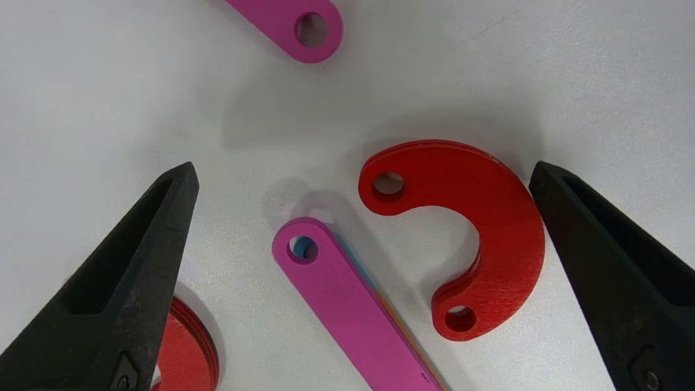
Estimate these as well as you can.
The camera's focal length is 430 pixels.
Who's closer to the camera, the surface at x=312, y=49 or the surface at x=372, y=355?
surface at x=312, y=49

How much distance separates the camera from the pink upright bar at x=358, y=318 (centimeters)?
13.9

From this vantage point, how far off is the red C-curve at x=479, y=224 (centimeters)?
13.0

Looking at this photo, is the surface at x=391, y=5 or the surface at x=77, y=386 farther from where the picture was taken?
surface at x=391, y=5

Work out how far the red C-curve at x=479, y=224 is from the pink upright bar at x=358, y=318. Report lengths in centimeters.
4.8

Need the closer of the surface at x=433, y=90 and the surface at x=123, y=377 to the camera.
surface at x=123, y=377

How far off is the surface at x=615, y=150 from whoever took this picture (centimeters)?
12.5

